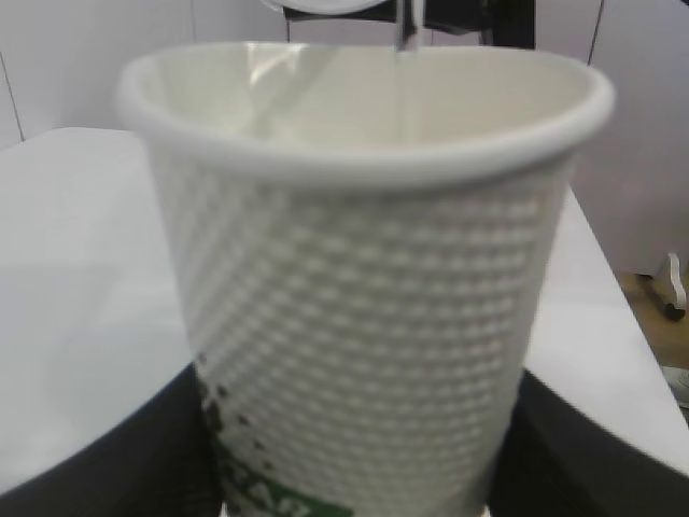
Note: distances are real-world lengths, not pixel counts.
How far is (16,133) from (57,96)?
7.6 cm

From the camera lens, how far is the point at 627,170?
1.508 meters

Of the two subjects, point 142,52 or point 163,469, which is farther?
point 142,52

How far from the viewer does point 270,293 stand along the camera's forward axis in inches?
2.45

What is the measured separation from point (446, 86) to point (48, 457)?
22.9 cm

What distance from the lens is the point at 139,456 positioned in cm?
7.5

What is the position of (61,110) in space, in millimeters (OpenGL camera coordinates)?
(-344, 159, -650)

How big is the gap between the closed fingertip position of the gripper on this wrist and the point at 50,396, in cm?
21.0

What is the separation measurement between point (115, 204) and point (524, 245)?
18.10 inches

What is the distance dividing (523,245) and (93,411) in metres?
0.251

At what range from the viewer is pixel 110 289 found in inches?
13.68

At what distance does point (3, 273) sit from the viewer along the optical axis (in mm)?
360

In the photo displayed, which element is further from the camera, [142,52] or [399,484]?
[142,52]

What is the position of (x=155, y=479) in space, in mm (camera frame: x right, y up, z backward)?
(-25, -32, -72)

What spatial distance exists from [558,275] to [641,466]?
328 millimetres

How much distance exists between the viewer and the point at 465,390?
72mm

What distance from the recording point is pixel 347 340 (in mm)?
63

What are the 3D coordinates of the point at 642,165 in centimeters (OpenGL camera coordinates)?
(83.2, 21.2, -149.6)

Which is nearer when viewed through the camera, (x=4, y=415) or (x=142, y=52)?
(x=4, y=415)

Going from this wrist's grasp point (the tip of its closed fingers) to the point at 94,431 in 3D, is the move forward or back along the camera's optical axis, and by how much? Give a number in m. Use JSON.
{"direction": "forward", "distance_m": 0.124}

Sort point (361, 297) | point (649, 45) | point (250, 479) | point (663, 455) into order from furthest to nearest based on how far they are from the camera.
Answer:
1. point (649, 45)
2. point (663, 455)
3. point (250, 479)
4. point (361, 297)

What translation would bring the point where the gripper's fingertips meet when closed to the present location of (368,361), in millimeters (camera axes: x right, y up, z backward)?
(1, 17, 56)

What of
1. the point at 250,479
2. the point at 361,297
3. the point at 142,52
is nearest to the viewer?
the point at 361,297

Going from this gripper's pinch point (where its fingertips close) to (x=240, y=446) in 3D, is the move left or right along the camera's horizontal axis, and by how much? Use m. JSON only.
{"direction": "left", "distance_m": 0.018}

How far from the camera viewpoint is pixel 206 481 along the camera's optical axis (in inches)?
3.74

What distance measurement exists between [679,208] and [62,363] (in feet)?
5.545

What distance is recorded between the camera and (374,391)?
0.067 metres
